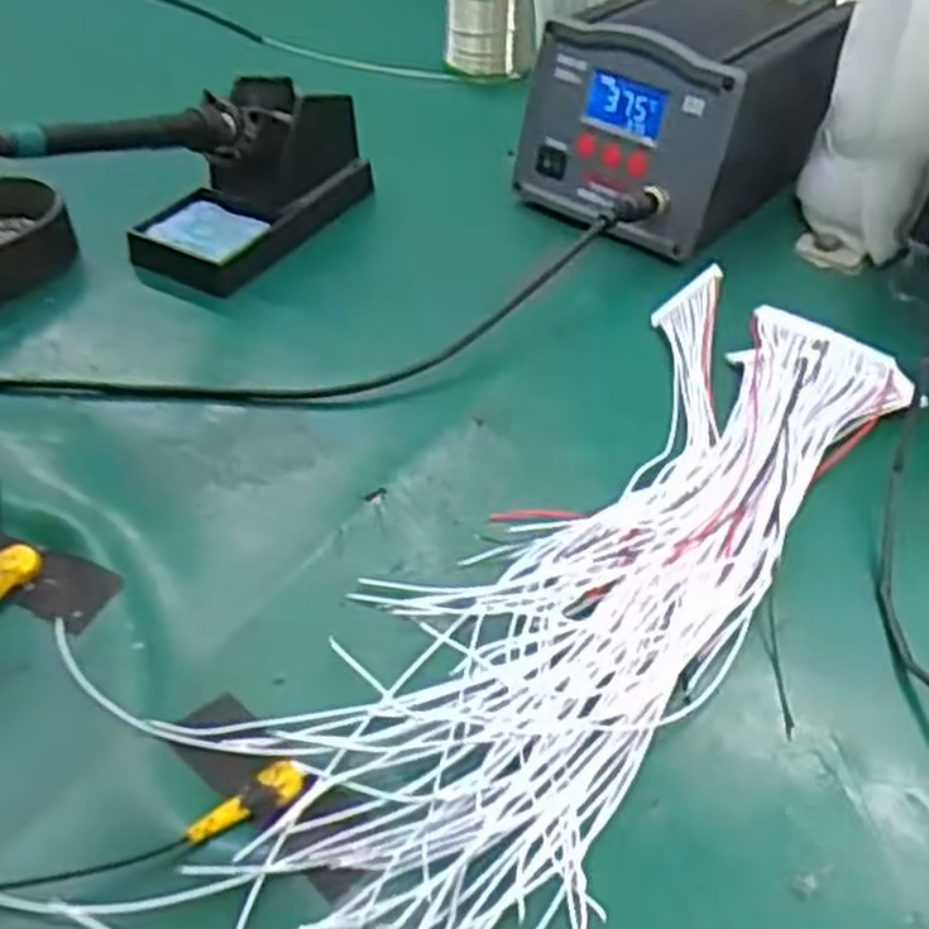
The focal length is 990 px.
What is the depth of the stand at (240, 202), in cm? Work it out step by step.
Edges: (343, 94), (201, 293)
Actual size ≈ 14.9 cm
Apparent size = √((343 − 201)² + (293 − 94)²) = 244 px
Depth = focal length × actual size / apparent size = 990 × 14.9 / 244 = 60.5 cm
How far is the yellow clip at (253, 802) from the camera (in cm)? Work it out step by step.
Edges: (192, 845), (296, 763)
Actual size ≈ 4.5 cm
Apparent size = √((296 − 192)² + (845 − 763)²) = 132 px
Depth = focal length × actual size / apparent size = 990 × 4.5 / 132 = 33.8 cm
